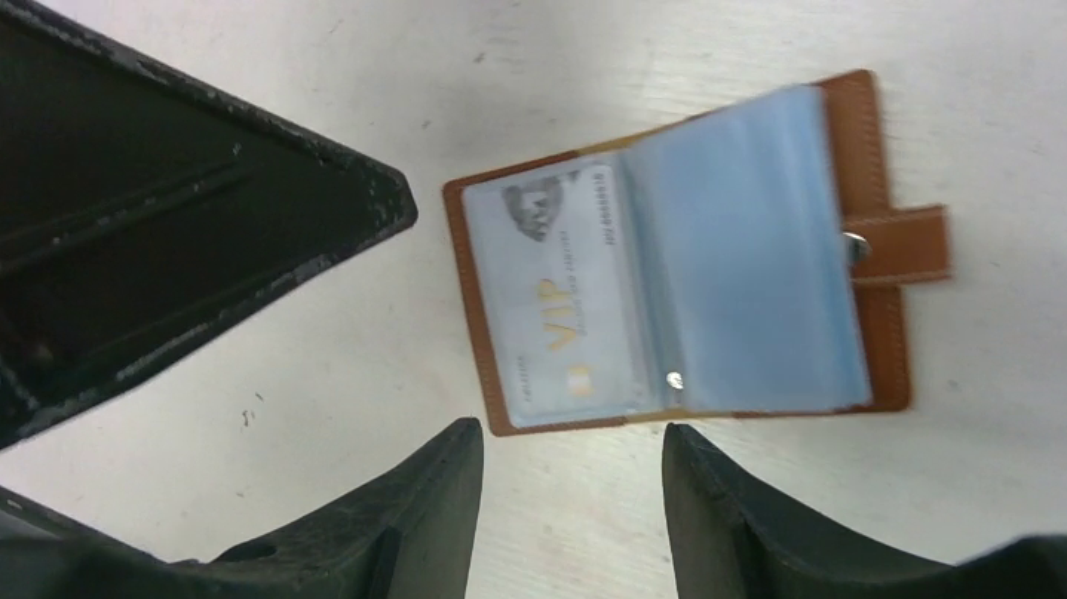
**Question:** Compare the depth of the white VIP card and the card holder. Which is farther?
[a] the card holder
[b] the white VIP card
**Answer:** b

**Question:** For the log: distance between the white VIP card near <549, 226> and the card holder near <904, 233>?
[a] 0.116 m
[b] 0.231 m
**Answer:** a

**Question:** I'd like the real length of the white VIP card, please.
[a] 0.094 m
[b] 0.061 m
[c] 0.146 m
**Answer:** a

